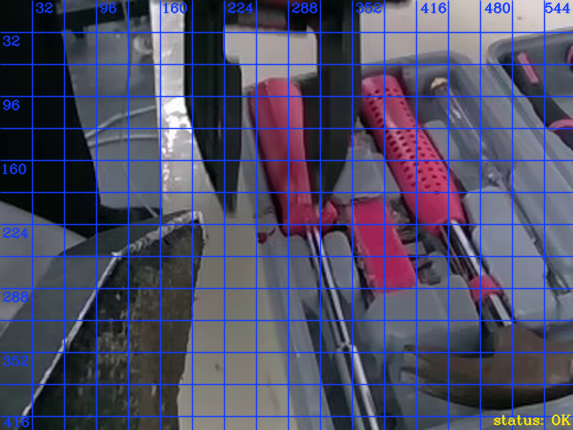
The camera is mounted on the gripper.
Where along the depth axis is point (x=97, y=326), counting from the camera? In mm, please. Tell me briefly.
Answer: The depth is 70 mm.
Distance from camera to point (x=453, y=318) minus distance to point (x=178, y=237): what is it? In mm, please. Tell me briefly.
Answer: I'd say 138 mm.
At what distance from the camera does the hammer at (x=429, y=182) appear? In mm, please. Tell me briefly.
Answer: The depth is 271 mm.
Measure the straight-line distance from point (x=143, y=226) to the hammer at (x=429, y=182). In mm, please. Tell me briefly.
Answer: Estimated: 195 mm.
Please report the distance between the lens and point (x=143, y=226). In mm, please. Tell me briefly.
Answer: Its depth is about 91 mm.
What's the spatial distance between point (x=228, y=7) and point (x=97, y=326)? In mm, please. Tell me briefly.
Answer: Close to 185 mm.
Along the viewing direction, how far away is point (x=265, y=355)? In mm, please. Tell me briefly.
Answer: Somewhere near 247 mm.
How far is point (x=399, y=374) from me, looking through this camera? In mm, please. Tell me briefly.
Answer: The depth is 227 mm.
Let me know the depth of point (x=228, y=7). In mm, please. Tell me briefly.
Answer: 237 mm, roughly.
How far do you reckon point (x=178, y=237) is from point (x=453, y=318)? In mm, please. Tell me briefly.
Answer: approx 159 mm
